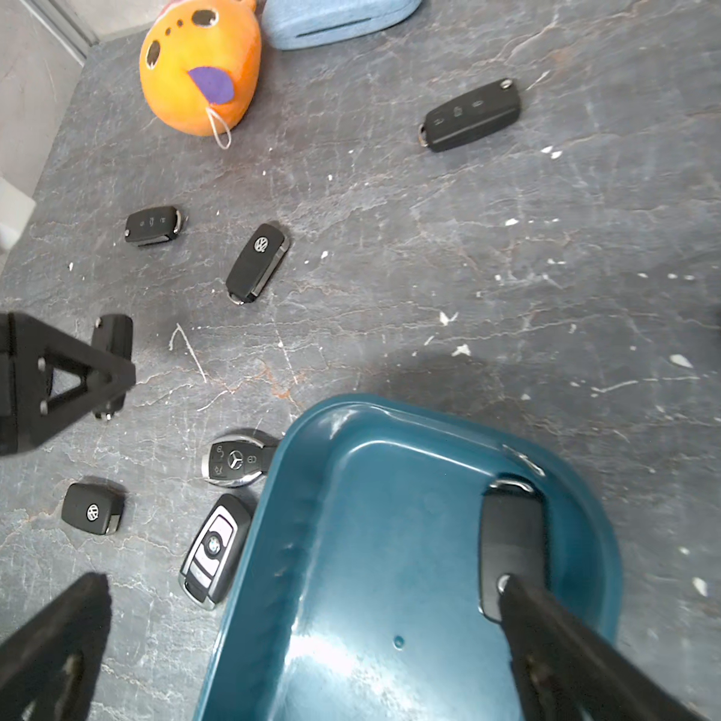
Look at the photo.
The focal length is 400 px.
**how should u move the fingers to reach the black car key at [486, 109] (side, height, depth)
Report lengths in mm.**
Should be 121 mm to the right, 109 mm up and 267 mm forward.

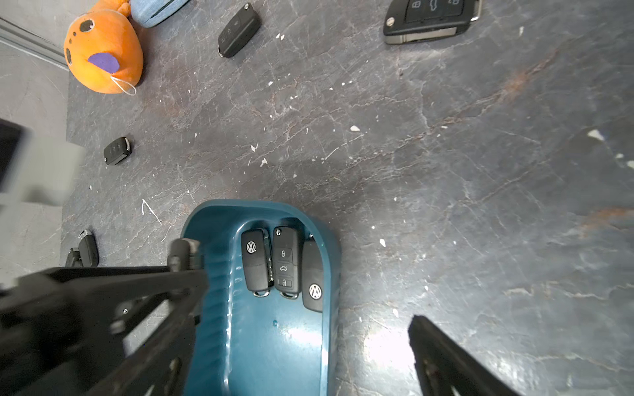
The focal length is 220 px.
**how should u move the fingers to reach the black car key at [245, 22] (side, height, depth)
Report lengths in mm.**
Should be 75 mm to the left, 146 mm up and 266 mm forward.

